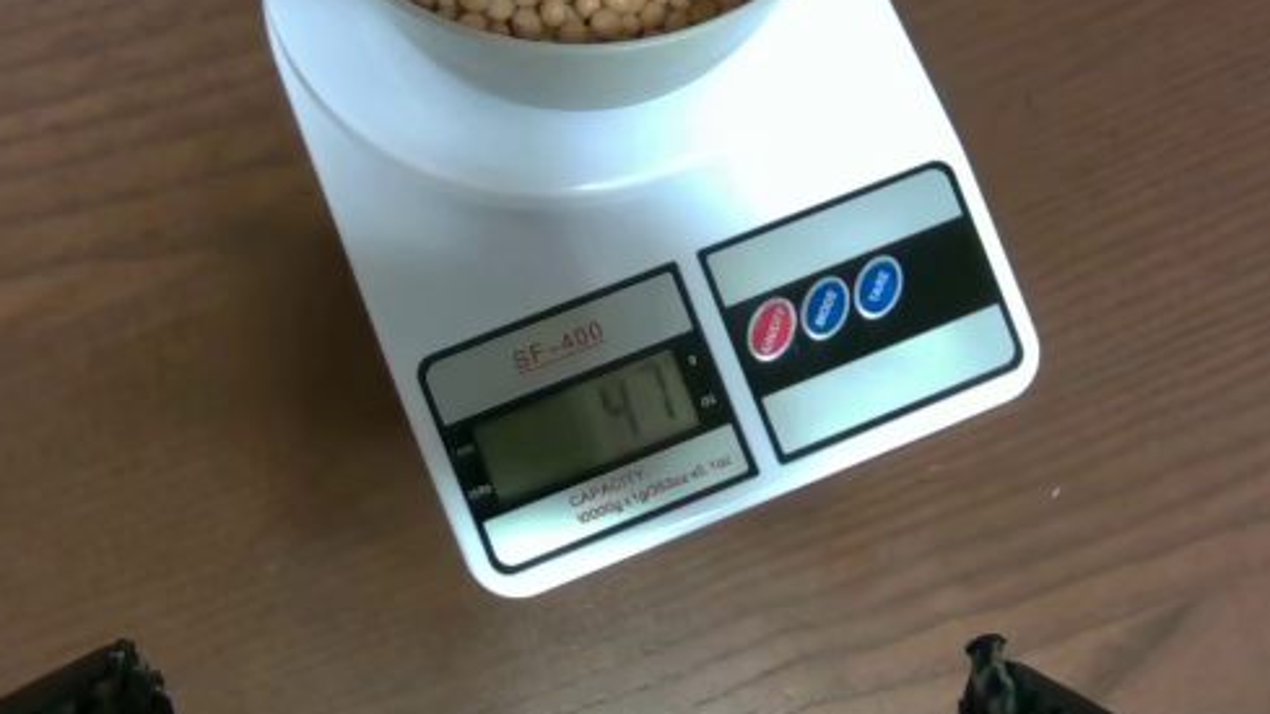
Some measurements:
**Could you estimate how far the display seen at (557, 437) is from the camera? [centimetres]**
20.3

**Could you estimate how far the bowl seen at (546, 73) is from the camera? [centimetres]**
17.0

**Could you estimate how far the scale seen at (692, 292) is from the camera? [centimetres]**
20.7

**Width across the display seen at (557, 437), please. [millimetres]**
21

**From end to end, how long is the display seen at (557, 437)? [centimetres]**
5.1

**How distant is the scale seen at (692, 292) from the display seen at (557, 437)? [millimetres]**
49

